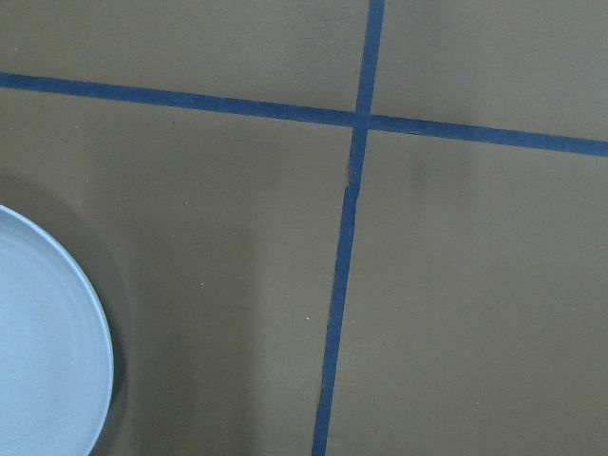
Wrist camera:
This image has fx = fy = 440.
1. Quick one: depth of point 265,165?
11.9 inches
2. Quick one: depth of point 297,142?
11.8 inches
3. Quick one: depth of point 212,64?
11.7 inches
4. Quick one: depth of point 234,411?
12.6 inches
5. Quick one: depth of point 222,290?
12.2 inches
6. Quick one: depth of point 546,307?
12.2 inches
7. In this picture, how far from the camera is point 492,340?
12.3 inches
8. Between point 265,165 and point 546,307, how far is it?
8.7 inches
